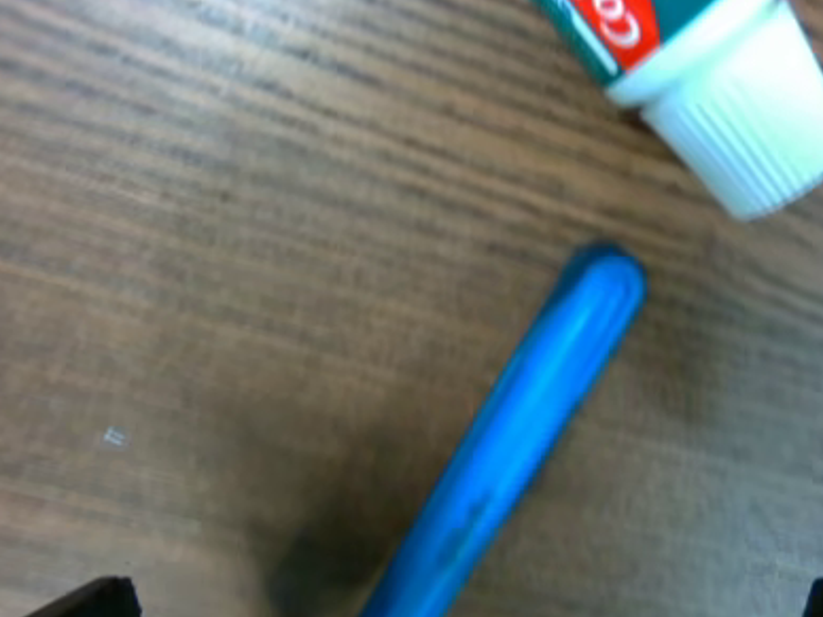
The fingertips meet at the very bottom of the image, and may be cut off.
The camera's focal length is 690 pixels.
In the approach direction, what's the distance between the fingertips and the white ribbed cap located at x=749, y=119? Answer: about 0.6 cm
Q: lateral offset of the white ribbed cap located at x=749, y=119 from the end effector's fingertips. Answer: 3.0 cm right
